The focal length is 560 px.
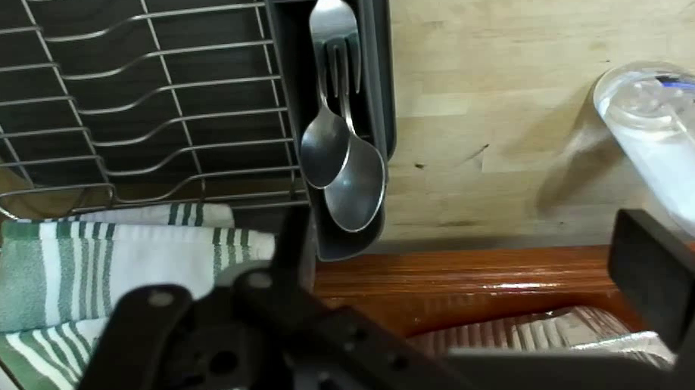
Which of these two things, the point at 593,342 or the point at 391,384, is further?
the point at 593,342

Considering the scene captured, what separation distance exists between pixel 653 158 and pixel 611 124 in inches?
2.46

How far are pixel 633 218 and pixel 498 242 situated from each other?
48.8cm

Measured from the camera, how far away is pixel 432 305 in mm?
457

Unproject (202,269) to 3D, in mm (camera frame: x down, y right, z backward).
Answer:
(60, -117, -455)

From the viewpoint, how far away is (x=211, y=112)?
1.571ft

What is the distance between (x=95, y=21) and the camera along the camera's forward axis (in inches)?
16.86

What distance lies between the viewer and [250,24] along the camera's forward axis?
16.99 inches

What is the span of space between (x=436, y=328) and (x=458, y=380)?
40.4cm

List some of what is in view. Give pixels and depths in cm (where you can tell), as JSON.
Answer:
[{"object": "green-and-white striped towel", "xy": [116, 264], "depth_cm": 46.0}, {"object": "fork", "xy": [332, 18], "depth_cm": 31.2}, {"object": "dark cutlery caddy", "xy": [381, 29]}, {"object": "spoon", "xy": [325, 147], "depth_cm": 36.1}]

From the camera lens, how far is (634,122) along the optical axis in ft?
1.546

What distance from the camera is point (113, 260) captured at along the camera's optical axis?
46.0cm

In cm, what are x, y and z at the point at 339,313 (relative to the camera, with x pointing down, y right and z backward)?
(2.1, -0.1, -9.8)

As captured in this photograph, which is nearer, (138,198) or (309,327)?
(309,327)

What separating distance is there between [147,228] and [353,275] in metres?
0.174

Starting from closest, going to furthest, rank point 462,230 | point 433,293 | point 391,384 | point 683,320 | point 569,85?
point 391,384, point 683,320, point 433,293, point 569,85, point 462,230

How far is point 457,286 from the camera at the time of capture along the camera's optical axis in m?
0.451

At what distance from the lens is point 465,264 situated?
45.7 centimetres
